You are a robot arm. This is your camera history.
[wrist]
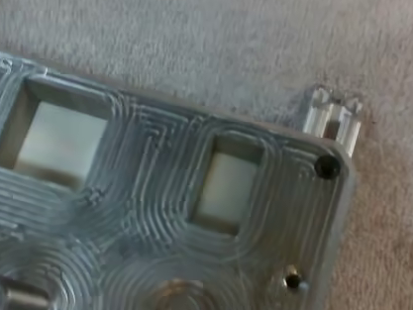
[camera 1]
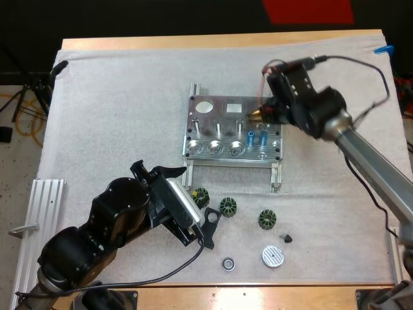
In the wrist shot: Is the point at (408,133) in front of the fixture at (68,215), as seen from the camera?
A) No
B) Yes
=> A)
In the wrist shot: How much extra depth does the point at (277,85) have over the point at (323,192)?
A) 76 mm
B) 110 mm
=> A)
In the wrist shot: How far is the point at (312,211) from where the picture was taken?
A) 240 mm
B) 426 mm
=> A)
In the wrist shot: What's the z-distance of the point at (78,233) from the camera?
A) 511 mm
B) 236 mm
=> B)
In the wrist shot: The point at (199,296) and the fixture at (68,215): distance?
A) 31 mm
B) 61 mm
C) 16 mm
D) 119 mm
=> B)
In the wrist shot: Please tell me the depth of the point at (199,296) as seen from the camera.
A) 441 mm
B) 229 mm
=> B)
